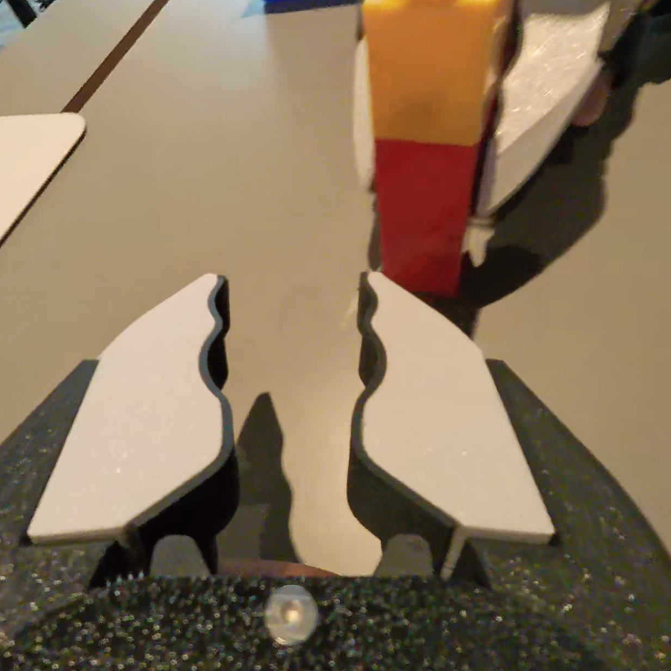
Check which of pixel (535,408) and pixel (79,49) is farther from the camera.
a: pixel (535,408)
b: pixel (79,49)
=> b
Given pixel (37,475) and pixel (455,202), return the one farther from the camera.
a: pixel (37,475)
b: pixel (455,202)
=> b
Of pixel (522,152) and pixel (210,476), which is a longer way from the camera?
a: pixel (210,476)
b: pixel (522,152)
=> b
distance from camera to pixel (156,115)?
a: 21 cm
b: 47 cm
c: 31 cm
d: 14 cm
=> c
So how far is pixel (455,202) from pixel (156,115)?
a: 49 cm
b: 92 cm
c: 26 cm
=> c
